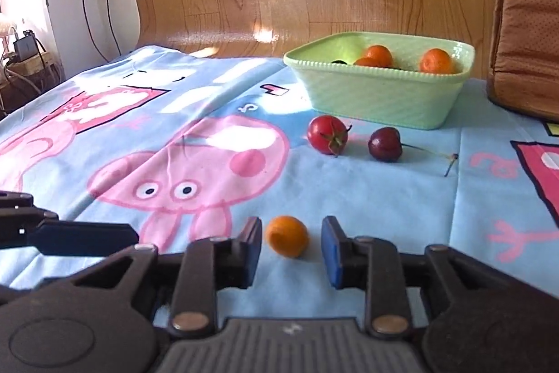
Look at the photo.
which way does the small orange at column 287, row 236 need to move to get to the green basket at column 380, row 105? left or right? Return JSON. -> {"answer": "right"}
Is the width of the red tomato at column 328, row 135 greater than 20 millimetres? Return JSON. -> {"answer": true}
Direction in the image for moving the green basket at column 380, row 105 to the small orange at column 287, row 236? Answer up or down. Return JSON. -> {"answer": "down"}
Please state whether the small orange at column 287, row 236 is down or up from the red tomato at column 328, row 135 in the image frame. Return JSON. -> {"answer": "down"}
